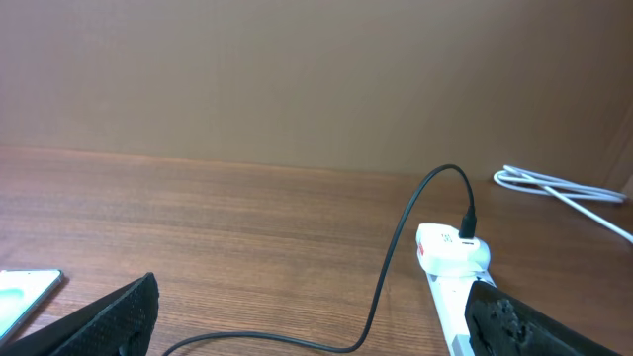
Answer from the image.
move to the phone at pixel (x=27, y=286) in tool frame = 29 cm left; 16 cm down; 17 cm forward
